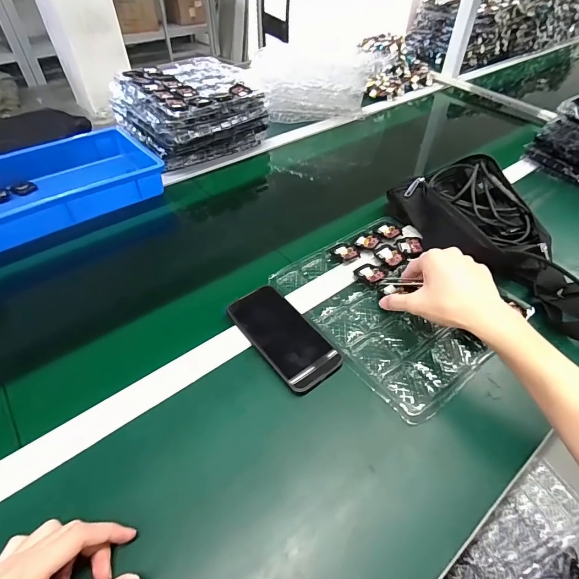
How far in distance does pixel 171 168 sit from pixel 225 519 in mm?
666

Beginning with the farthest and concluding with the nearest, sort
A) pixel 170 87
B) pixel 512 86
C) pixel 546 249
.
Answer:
1. pixel 512 86
2. pixel 170 87
3. pixel 546 249

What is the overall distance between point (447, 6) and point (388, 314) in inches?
53.68

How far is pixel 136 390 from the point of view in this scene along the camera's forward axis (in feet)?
1.433

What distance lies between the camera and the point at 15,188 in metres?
0.725

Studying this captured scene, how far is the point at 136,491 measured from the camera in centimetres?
35.2

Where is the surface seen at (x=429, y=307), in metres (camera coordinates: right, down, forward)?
(0.162, 0.021, 0.424)

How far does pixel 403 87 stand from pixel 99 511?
4.160 ft

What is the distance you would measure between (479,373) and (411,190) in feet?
1.085

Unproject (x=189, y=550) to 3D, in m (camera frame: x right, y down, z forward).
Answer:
(-0.089, 0.231, 0.324)

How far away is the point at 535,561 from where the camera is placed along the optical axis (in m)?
0.792

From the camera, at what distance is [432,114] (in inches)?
51.73

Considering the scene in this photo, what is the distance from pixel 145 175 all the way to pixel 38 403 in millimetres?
432

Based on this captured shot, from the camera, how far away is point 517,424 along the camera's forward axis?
424mm

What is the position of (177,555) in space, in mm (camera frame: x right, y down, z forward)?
(-99, 234, 322)

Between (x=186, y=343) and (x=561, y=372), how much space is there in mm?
473

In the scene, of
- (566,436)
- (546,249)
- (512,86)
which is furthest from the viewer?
(512,86)

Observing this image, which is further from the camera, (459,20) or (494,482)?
(459,20)

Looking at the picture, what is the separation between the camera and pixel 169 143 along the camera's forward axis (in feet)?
2.407

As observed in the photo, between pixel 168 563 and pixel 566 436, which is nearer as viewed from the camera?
pixel 168 563

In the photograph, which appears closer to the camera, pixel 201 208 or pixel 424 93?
pixel 201 208

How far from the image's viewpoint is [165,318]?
21.61 inches

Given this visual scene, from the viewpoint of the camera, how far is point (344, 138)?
1068 mm
